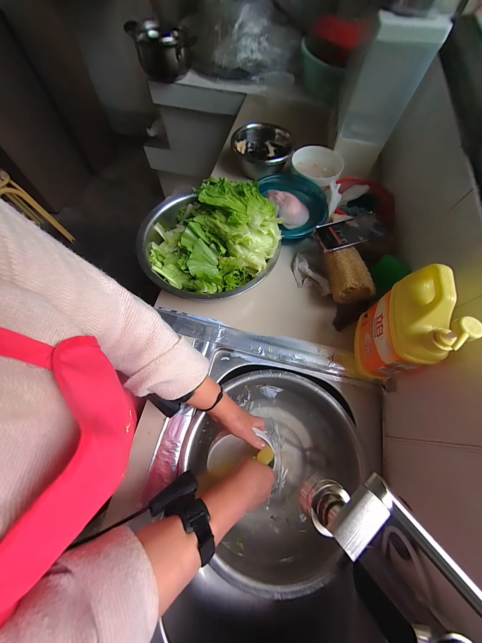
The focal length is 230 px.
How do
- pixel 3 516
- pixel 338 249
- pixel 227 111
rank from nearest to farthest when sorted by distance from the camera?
pixel 3 516
pixel 338 249
pixel 227 111

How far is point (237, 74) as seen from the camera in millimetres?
1002

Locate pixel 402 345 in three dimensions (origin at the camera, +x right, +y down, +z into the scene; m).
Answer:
(0.250, 0.037, 0.358)

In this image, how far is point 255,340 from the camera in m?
0.532

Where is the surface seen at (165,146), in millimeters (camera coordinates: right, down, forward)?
(-457, -1056, 1398)

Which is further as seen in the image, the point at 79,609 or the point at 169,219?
the point at 169,219

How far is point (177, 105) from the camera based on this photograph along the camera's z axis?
1.091m

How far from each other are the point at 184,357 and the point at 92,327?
0.133m

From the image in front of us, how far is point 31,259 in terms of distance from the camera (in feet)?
0.625

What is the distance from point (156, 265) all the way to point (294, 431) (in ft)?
1.578

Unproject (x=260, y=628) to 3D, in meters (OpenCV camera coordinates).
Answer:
(0.035, 0.539, 0.405)

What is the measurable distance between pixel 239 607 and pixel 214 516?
11.97 inches

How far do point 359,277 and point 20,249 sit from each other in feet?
1.739

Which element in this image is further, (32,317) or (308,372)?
(308,372)

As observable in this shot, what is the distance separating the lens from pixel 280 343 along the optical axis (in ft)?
1.728

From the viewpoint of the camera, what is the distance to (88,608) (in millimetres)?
203

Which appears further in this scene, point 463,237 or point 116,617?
point 463,237

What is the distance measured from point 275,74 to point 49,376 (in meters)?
1.401

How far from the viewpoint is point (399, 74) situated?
1.868 ft

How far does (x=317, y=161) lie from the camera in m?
0.744

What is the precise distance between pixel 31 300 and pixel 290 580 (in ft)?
1.757

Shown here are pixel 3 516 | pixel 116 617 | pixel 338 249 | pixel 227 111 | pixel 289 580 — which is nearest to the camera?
pixel 3 516

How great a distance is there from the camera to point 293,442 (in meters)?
0.515
